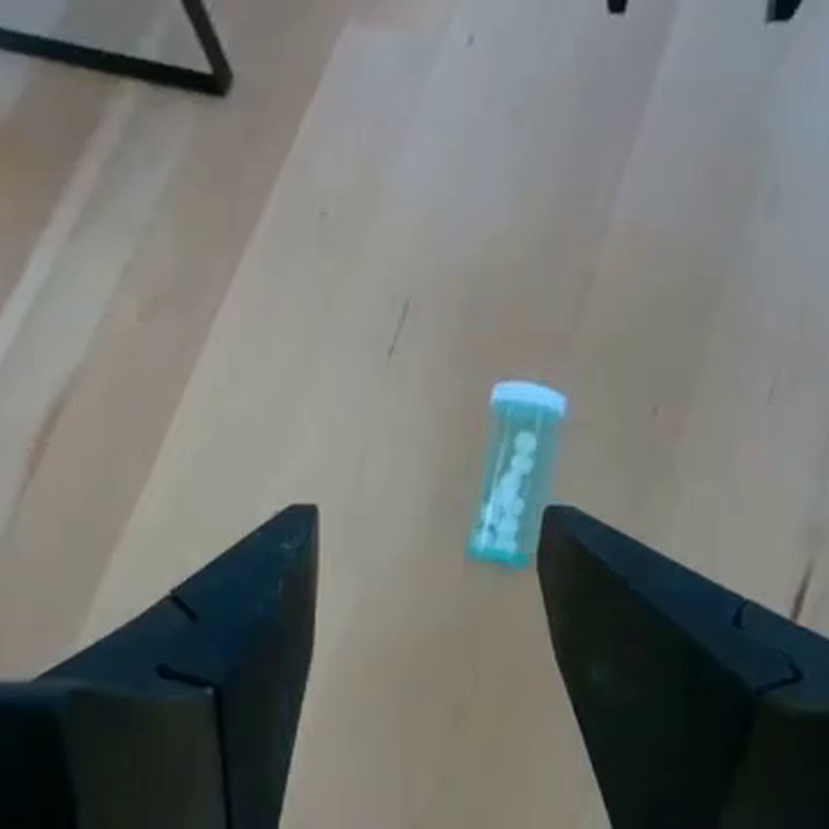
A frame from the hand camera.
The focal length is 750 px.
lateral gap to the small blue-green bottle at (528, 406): 0.052 m to the right
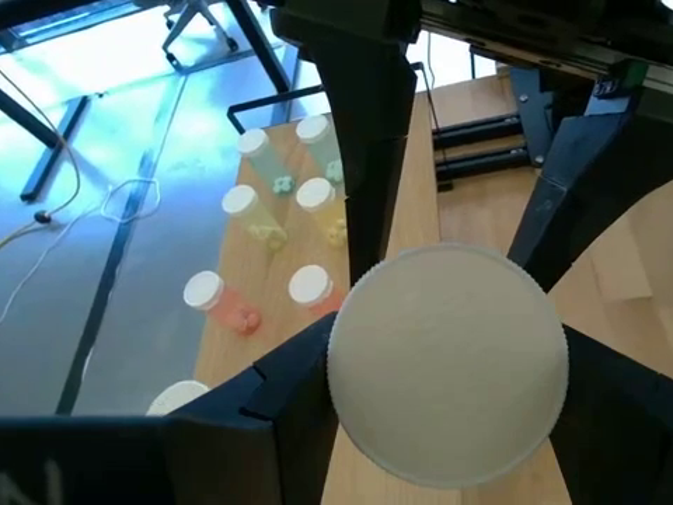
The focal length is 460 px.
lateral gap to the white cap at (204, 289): 0.146 m to the left
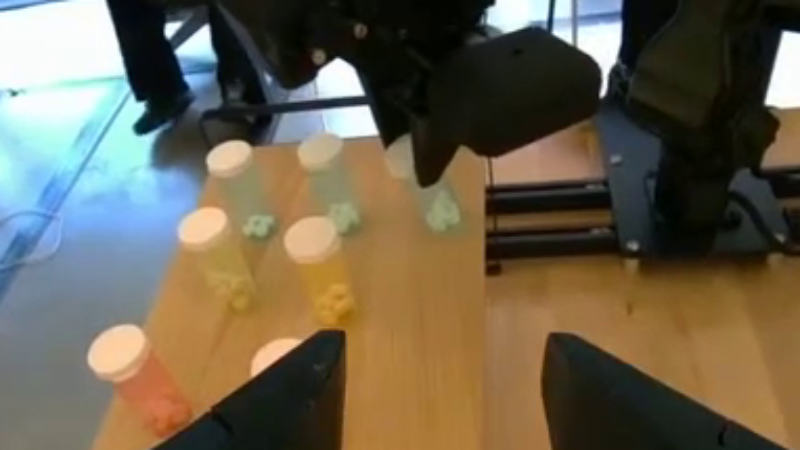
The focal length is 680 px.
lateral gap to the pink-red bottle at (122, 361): 0.129 m to the left
